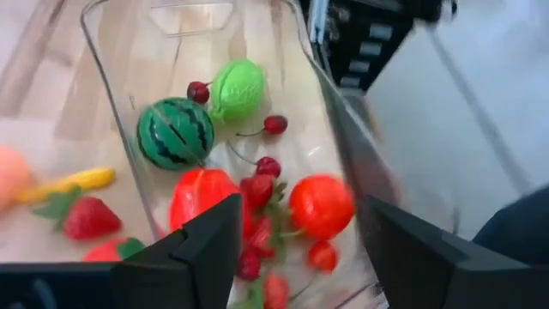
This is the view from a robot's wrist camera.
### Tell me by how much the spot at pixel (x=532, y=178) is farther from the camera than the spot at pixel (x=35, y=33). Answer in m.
1.461

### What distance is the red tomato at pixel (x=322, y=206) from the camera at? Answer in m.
0.221

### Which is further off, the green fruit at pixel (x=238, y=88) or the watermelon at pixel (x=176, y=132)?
green fruit

